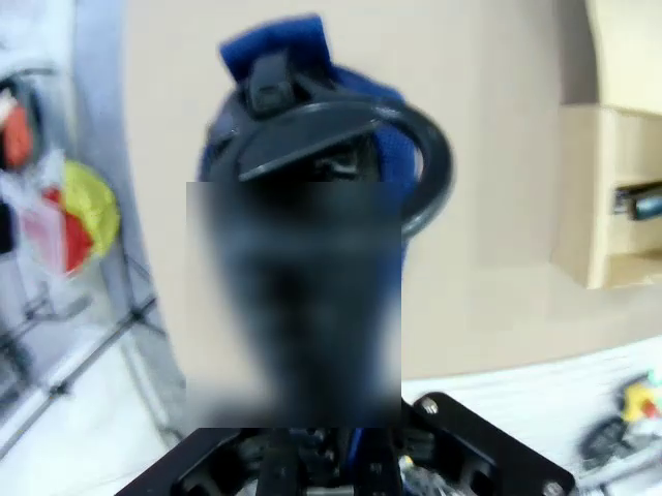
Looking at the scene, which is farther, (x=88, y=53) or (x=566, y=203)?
(x=88, y=53)

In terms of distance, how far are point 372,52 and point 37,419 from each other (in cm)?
147.8

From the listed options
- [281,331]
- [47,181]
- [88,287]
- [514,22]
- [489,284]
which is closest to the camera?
[281,331]

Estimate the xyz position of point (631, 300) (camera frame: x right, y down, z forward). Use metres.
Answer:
(0.420, 0.065, 0.406)

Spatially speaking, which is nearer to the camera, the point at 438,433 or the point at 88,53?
the point at 438,433

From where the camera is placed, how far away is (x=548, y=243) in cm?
38.9

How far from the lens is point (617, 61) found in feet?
0.801

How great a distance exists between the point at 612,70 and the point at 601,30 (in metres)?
0.041

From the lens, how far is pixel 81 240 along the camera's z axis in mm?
1130

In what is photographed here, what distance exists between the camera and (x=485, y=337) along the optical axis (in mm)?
431

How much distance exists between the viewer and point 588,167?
293mm

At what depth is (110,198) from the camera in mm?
1213

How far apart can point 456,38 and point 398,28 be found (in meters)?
0.061

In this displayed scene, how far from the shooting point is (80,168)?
1.119 m

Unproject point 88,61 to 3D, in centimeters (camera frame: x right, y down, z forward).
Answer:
(-92.5, -73.0, 107.5)

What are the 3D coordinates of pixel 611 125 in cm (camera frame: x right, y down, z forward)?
(25.8, -11.9, 26.4)

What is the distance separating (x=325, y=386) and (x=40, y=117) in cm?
166.8

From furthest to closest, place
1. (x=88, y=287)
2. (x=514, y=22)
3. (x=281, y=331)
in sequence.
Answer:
(x=88, y=287) → (x=514, y=22) → (x=281, y=331)

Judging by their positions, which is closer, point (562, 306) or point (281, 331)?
point (281, 331)

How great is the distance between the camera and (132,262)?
133.6cm

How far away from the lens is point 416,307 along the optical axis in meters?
0.422

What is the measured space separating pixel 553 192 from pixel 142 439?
5.595 feet

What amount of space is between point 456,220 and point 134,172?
36.6 cm
